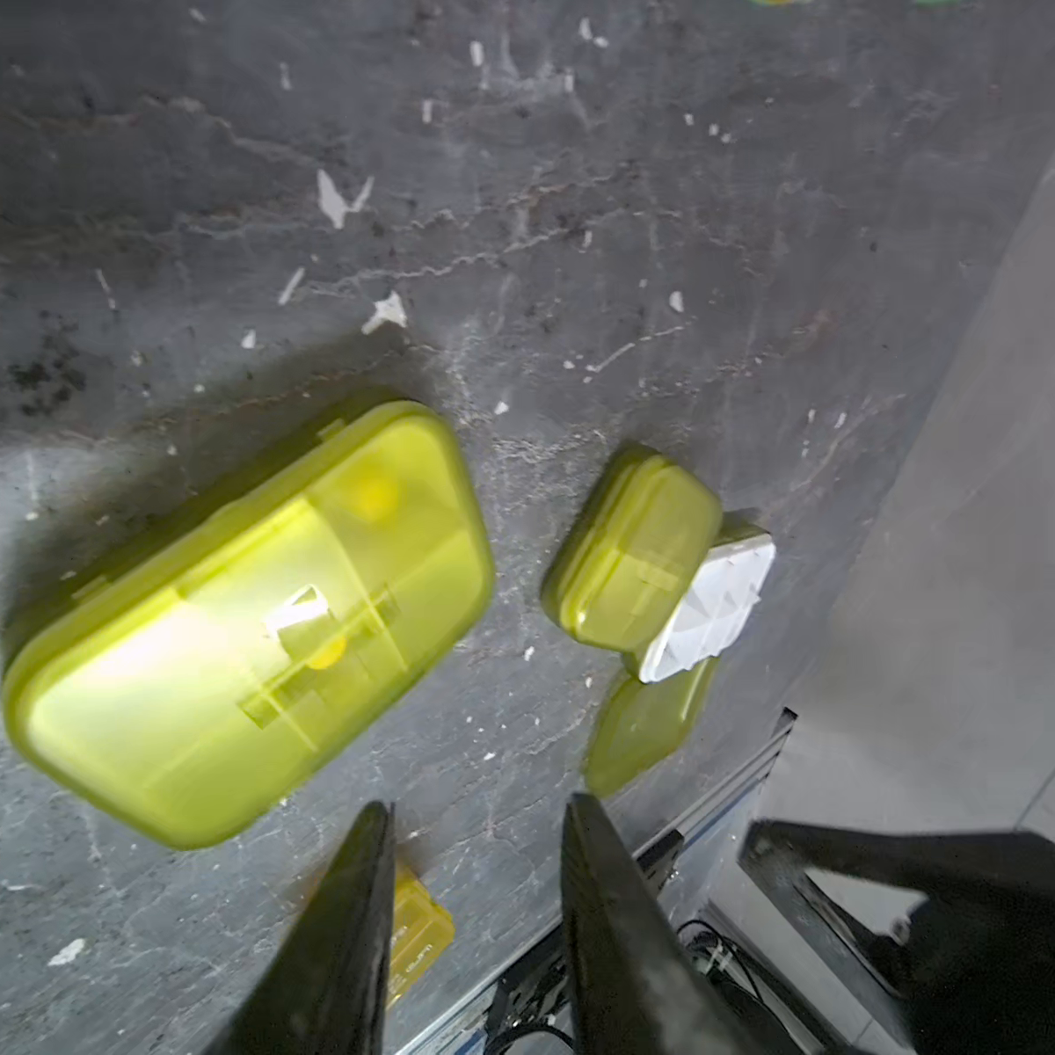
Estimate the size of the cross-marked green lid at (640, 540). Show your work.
Real span ≈ 6.6 cm
Opposite edges: (582, 642), (682, 469)
Apparent span = √((682 - 582)² + (642 - 469)²) = 200 px
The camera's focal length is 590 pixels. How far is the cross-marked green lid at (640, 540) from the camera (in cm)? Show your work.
Distance = focal length · real span / apparent span = 590 · 6.6 / 200 = 19.5 cm
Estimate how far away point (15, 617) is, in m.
0.108
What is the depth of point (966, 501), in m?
0.495
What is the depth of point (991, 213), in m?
0.363
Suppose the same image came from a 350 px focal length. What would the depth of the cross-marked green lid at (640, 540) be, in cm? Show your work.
Distance = focal length · real span / apparent span = 350 · 6.6 / 200 = 11.6 cm
